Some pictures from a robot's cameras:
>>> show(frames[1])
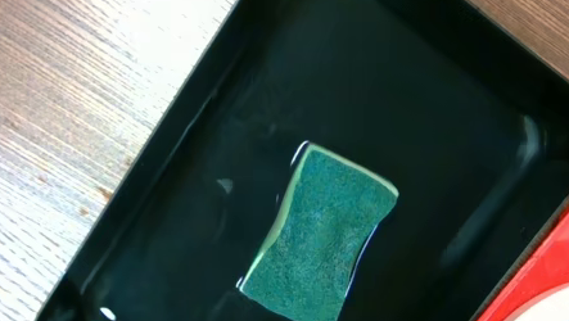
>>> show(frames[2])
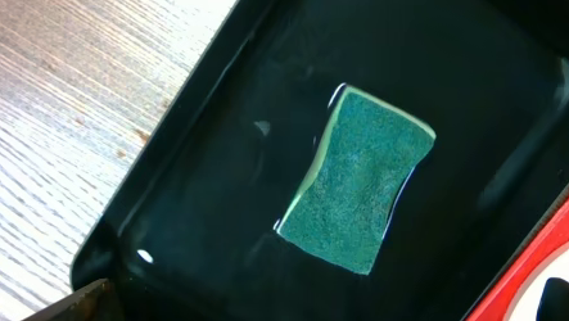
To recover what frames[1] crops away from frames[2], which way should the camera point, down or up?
Down.

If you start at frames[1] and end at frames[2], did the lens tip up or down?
Down.

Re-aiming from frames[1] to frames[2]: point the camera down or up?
Down.

